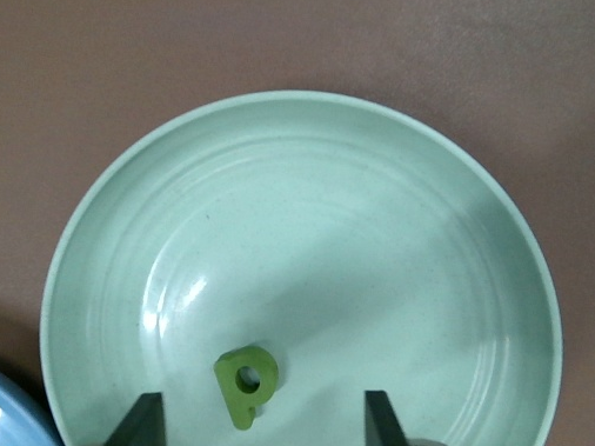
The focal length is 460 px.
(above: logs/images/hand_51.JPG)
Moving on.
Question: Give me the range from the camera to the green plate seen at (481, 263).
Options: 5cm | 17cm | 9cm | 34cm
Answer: 17cm

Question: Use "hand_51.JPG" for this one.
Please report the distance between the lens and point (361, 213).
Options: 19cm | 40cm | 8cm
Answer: 19cm

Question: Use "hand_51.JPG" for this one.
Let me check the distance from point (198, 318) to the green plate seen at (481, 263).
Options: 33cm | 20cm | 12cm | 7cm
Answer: 12cm

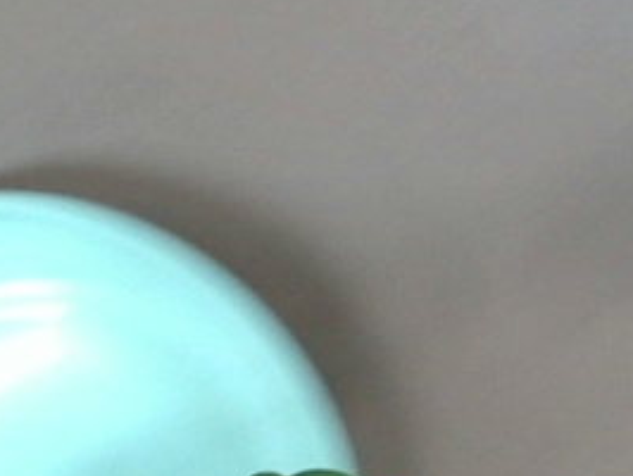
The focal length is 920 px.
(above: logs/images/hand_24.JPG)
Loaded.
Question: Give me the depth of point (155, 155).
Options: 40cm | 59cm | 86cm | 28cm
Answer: 28cm

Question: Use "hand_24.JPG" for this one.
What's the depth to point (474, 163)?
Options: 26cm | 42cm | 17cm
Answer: 26cm

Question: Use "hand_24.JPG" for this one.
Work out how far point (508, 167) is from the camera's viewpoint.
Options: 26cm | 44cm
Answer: 26cm

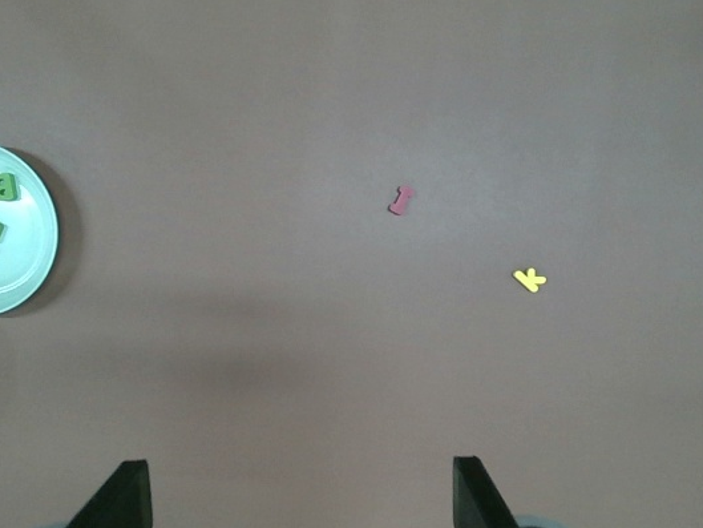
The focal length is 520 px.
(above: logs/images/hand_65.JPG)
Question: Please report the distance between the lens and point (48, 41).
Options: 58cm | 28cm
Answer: 58cm

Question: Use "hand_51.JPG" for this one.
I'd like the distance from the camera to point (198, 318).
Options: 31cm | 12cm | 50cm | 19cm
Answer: 19cm

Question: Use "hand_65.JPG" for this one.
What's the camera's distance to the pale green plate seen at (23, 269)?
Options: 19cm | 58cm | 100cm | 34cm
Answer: 58cm

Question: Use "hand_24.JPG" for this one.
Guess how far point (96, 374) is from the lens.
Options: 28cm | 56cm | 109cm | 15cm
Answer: 28cm

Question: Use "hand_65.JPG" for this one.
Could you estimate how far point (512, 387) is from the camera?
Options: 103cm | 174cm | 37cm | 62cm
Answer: 62cm

